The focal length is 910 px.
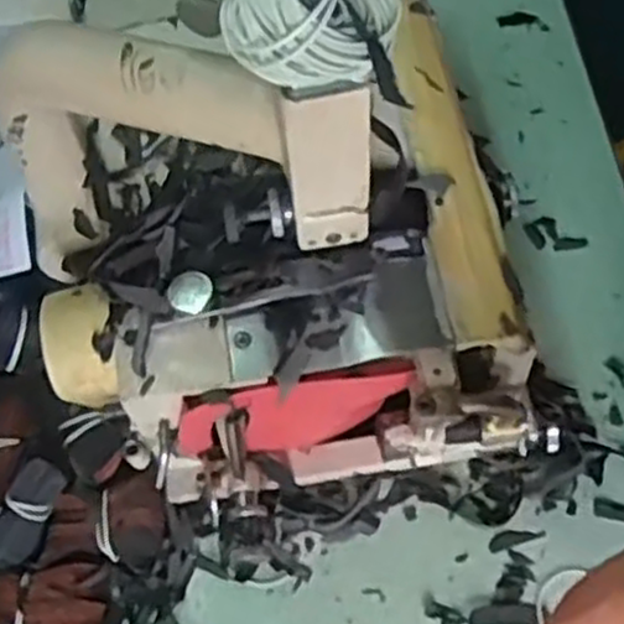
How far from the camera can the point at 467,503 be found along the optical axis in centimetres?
57.3

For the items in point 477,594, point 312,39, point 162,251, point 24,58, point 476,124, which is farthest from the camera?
point 476,124

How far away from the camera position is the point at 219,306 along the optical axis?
47.1 cm

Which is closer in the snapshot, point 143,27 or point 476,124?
point 143,27

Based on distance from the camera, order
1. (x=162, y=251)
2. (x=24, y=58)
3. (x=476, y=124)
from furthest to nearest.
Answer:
(x=476, y=124)
(x=162, y=251)
(x=24, y=58)

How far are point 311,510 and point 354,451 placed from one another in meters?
0.045

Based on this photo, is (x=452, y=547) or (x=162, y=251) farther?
(x=452, y=547)

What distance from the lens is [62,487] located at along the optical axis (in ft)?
1.815

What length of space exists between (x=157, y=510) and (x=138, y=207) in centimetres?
18.7

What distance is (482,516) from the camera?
57.0 centimetres

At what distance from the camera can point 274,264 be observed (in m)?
0.475

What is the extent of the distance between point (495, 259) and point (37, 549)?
0.319 metres

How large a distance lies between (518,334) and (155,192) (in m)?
0.213

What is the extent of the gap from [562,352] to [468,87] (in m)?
0.224

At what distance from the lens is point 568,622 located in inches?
12.88

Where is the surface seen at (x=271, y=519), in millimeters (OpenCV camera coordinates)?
(-25, 128, 567)

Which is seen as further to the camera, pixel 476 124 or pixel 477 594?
pixel 476 124

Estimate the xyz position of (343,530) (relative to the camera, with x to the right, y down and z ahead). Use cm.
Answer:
(1.9, 13.4, 56.7)

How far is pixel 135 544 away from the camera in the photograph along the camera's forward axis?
0.553m

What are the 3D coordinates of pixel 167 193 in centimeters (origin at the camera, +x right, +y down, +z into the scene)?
(-8.2, -6.7, 50.7)

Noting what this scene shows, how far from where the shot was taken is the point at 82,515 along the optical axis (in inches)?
21.73

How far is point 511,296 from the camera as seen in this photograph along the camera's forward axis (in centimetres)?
48.4

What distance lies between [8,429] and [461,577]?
0.295 m
